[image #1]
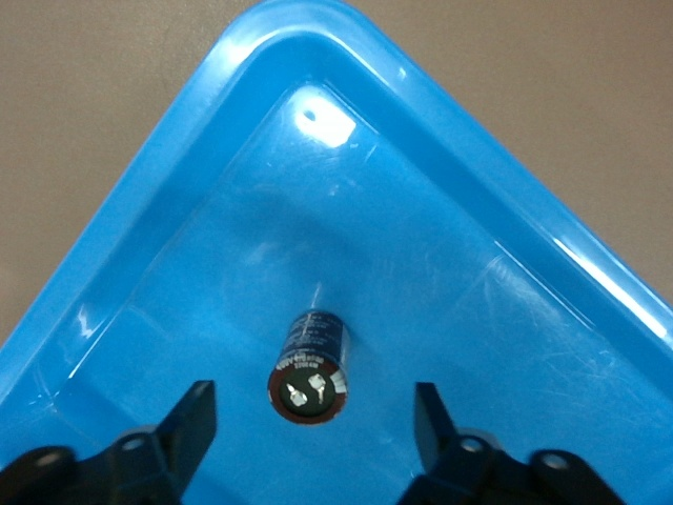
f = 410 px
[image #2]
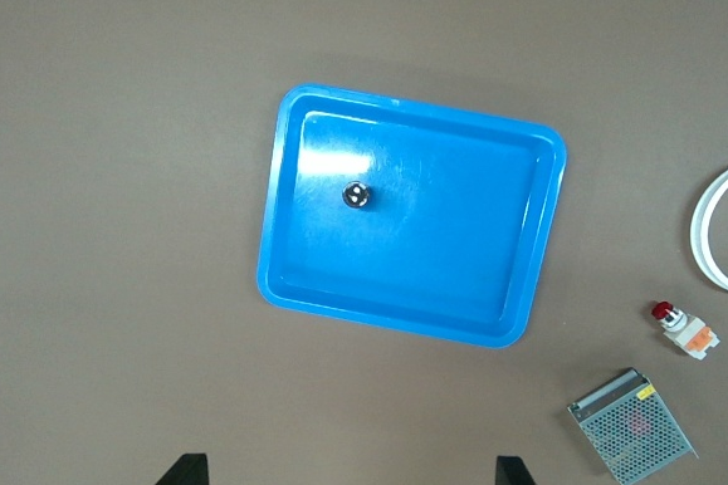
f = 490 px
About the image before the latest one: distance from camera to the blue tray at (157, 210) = 171 mm
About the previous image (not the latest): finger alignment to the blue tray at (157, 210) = 67 mm to the left and 81 mm up
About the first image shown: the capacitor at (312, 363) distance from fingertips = 26 mm
